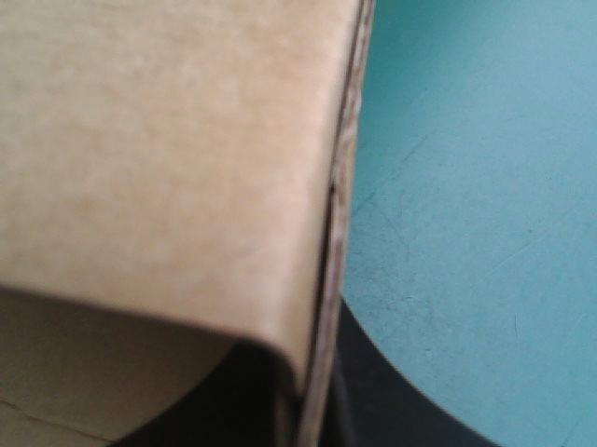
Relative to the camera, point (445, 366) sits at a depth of 22.3 cm.
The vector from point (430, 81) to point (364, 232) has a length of 12.0 cm.
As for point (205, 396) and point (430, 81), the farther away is point (430, 81).
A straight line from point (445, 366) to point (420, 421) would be 17.3 cm long.
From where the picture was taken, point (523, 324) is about 23.3 cm away.
